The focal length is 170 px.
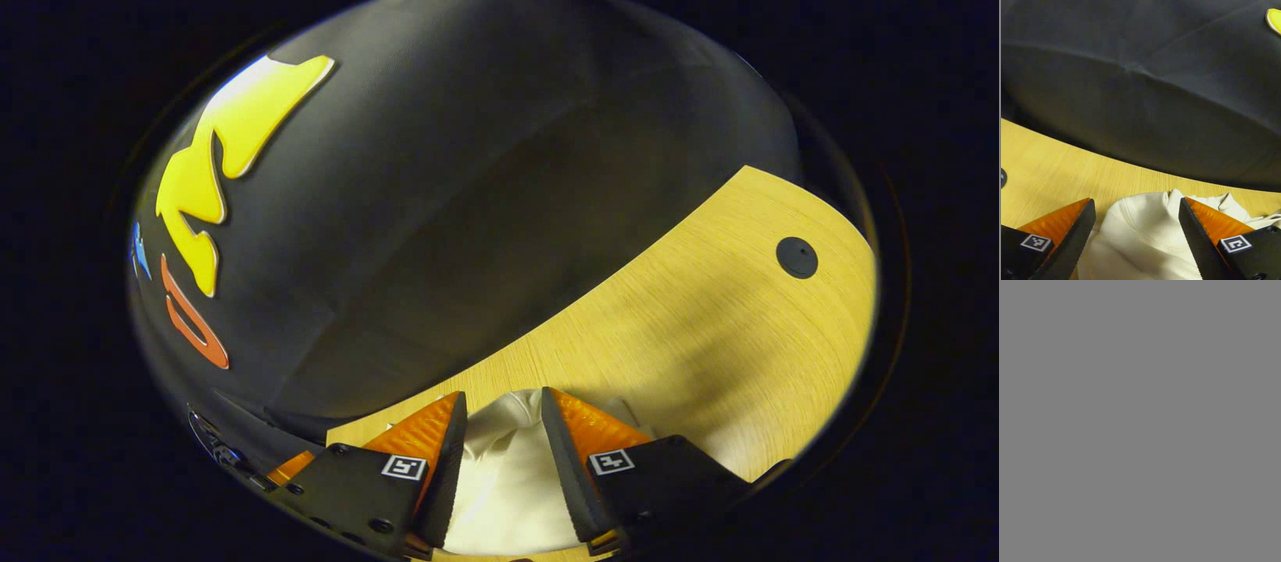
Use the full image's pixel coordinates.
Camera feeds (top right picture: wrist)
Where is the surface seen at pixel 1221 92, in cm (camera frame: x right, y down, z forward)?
(11.4, -7.5, 21.3)

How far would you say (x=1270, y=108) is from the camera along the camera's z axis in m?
0.215

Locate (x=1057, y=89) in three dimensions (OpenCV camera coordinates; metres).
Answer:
(-0.134, -0.090, 0.239)

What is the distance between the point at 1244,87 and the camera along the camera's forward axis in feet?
0.663

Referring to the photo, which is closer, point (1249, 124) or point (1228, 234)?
point (1228, 234)

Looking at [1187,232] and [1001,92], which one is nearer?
[1187,232]

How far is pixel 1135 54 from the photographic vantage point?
0.644 feet

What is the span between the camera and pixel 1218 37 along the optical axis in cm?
16.5

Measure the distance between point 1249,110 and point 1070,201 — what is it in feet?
0.992

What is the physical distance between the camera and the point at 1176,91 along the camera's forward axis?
8.75 inches

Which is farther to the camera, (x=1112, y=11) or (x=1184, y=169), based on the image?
(x=1184, y=169)

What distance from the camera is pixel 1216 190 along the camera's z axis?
1.017ft

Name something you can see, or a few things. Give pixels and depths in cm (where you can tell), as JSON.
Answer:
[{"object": "cream garment", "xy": [1137, 257]}, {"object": "wooden table", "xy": [1041, 177], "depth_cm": 21.6}]

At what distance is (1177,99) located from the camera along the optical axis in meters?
0.229

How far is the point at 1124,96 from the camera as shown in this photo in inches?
9.32

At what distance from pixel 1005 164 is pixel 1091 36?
249 mm

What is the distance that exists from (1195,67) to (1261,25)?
13.1 centimetres

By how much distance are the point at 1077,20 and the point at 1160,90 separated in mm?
166
